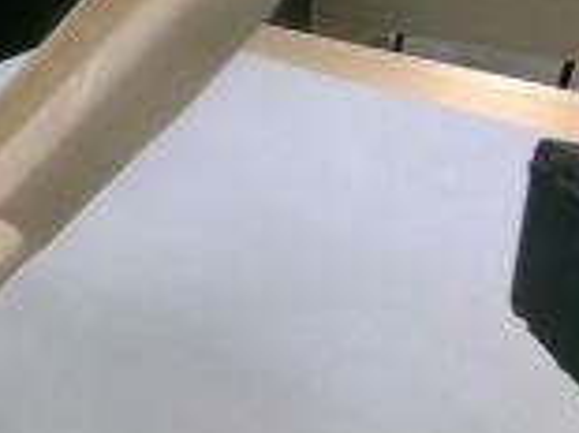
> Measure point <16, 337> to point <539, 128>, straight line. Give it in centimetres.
31.9 cm
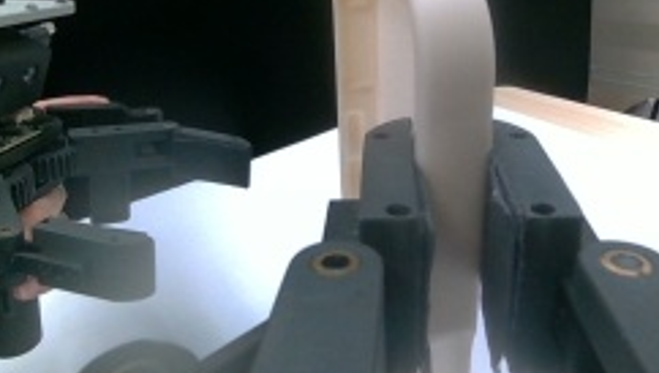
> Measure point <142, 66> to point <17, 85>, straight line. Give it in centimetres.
108.2 cm
